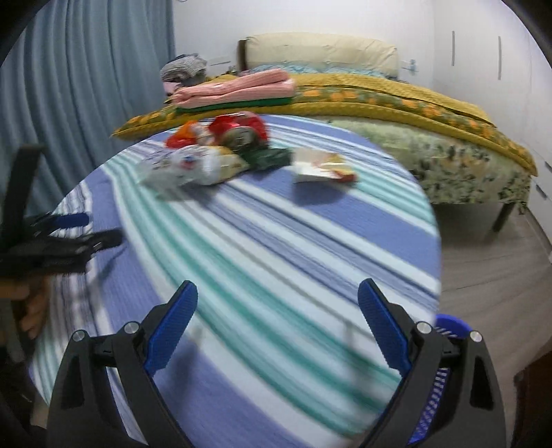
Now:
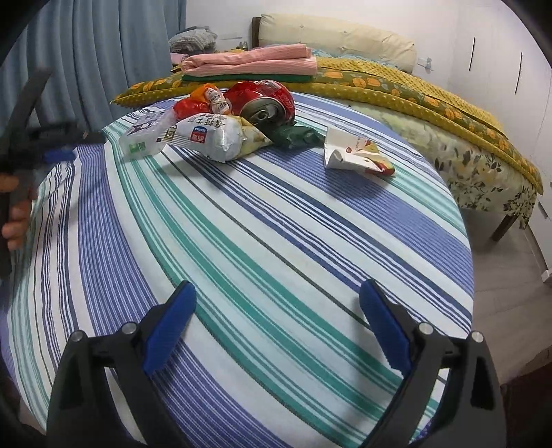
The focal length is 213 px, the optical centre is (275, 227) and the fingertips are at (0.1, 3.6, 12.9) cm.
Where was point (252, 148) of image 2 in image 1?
[232, 172]
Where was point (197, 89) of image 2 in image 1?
[185, 125]
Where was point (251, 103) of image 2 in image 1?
[229, 133]
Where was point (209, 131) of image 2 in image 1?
[195, 160]
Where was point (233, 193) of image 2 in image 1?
[216, 210]
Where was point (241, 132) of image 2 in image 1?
[221, 160]
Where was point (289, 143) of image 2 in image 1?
[263, 165]
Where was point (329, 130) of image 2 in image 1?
[296, 149]
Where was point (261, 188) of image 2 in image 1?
[239, 204]
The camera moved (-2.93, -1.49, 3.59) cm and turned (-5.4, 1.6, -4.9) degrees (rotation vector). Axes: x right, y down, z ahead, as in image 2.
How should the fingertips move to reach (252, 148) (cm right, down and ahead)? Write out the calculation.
Match in image 1: (232, 172)
Lens distortion: small
Without the rotation = (232, 172) rotated by (5.4, -1.6, 4.9) degrees = (230, 146)
Parallax in x = 230 - 252 = -22 px
Pixels from centre = 230 - 275 = -45 px
Depth = (focal length × move right - pixels from centre × move ahead) / parallax = (213 × (-2.93) - (-45) × 3.59) / (-22) = (-624.09 - (-161.55)) / (-22) = -462.54 / (-22) = 21.0 cm
Right of the camera ≈ -2.5 cm
Down from the camera ≈ -8.3 cm
Offset = (right, down, depth) - fingertips = (-2.5, -8.3, 21.0) - (0.1, 3.6, 12.9) = (-2.6, -11.9, 8.1) cm
Would closing now pinch that exact spot? no
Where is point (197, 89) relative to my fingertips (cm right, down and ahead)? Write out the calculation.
Match in image 1: (185, 125)
Lens distortion: too large to triangulate
Depth by eye ≈ 22.9 cm
Right of the camera ≈ -10.7 cm
Down from the camera ≈ -18.7 cm
Offset = (right, down, depth) - fingertips = (-10.7, -18.7, 22.9) - (0.1, 3.6, 12.9) = (-10.8, -22.3, 10.0) cm
Would closing now pinch that exact spot? no
